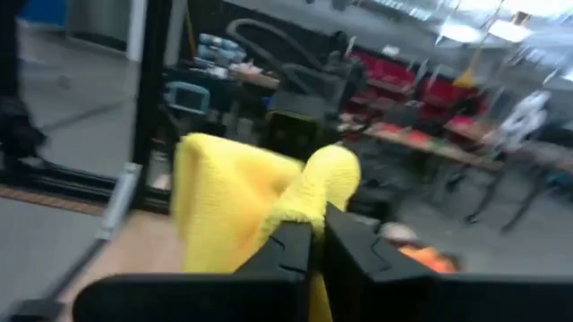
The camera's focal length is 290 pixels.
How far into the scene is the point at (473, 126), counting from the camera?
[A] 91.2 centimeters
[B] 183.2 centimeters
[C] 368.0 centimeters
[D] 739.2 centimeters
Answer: C
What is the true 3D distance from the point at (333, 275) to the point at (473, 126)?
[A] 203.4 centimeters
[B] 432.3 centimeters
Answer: B
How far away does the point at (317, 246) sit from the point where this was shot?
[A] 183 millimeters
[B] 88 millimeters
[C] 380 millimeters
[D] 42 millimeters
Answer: B
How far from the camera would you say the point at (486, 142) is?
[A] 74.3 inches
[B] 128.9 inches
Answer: B
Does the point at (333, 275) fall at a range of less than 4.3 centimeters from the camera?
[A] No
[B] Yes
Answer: A
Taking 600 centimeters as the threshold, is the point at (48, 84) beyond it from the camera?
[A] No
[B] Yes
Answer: A
